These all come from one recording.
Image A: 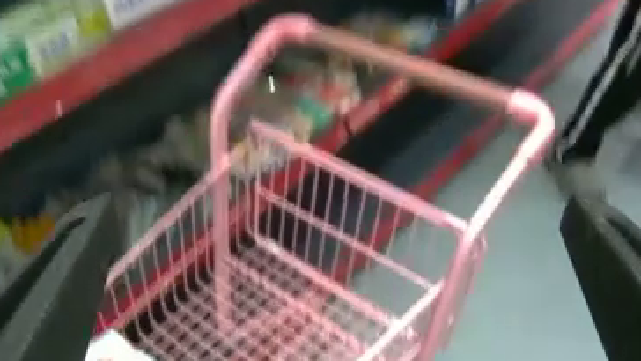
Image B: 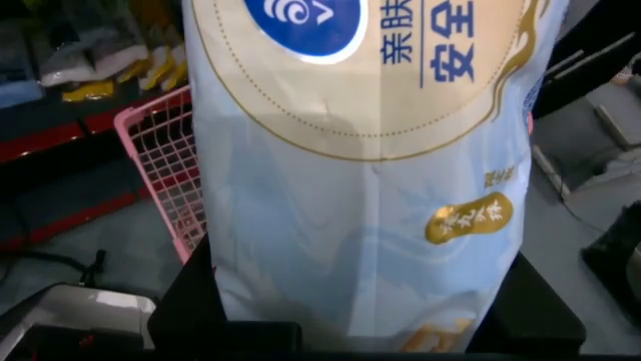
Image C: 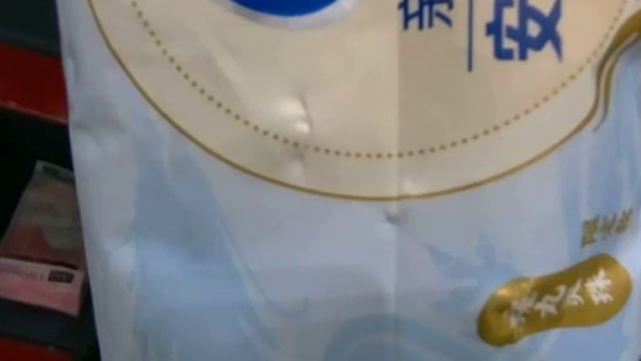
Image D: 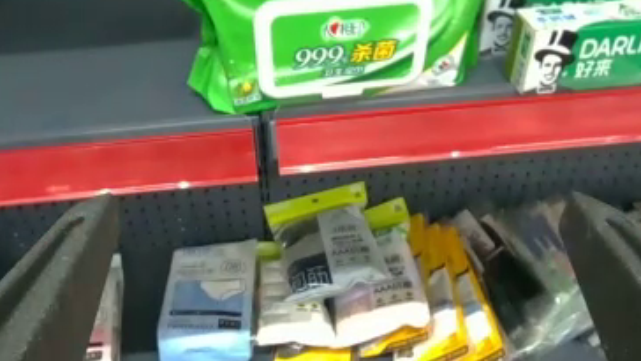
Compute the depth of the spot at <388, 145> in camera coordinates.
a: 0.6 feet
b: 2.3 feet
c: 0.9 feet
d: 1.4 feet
d
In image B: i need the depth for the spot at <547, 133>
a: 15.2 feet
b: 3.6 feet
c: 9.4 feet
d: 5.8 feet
d
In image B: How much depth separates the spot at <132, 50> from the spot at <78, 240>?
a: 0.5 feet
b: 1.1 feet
b
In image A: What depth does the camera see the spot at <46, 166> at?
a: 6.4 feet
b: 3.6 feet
b
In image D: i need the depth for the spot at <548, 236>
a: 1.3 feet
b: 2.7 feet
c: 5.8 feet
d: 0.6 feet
b
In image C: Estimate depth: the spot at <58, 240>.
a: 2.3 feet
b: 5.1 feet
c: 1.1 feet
a
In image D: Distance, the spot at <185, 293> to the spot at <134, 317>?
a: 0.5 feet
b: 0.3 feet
b
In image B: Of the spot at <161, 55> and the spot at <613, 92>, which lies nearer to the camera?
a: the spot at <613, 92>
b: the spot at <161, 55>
b
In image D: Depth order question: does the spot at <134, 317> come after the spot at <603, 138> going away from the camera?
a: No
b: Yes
b
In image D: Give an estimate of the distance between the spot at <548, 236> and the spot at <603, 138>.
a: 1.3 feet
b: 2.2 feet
a
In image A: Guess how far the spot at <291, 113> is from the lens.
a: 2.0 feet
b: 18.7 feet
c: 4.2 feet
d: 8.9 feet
c
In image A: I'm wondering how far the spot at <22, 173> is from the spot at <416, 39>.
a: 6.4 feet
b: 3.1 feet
b
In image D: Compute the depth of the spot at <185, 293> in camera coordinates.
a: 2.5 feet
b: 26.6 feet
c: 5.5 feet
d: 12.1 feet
a
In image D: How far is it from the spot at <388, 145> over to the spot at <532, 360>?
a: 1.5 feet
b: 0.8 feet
a
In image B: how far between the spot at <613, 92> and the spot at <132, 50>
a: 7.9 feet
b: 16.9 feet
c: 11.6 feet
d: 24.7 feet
a
